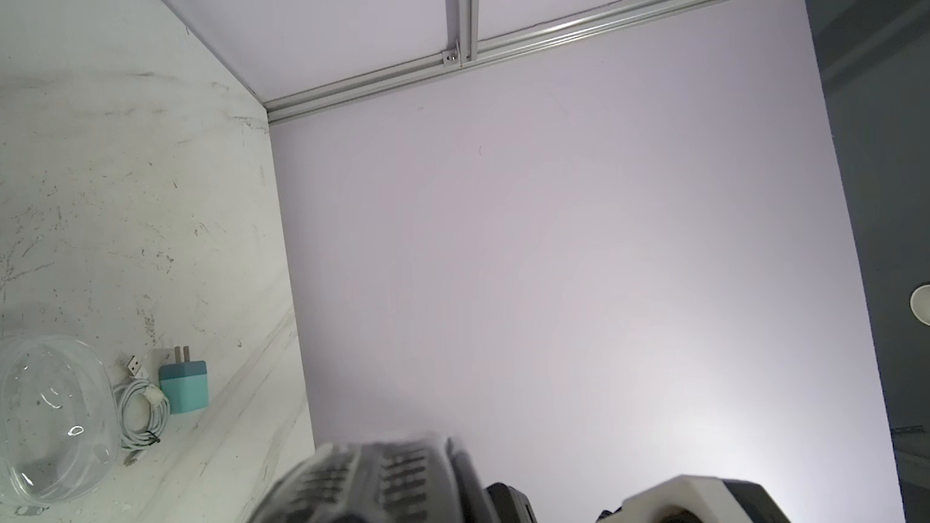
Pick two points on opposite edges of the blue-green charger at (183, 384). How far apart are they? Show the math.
Physical size ~ 6.5 cm
Endpoints: (179, 347), (187, 412)
Size in pixels = sqrt((187 - 179)**2 + (412 - 347)**2) = 65 px
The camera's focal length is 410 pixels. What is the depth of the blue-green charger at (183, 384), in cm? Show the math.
Distance = focal length * physical size / size in pixels = 410 * 6.5 / 65 = 41.0 cm
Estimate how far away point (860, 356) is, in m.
0.659
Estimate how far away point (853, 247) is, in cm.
66.1
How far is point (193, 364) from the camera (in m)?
0.418
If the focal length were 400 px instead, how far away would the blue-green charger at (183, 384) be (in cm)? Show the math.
Distance = focal length * physical size / size in pixels = 400 * 6.5 / 65 = 40.0 cm
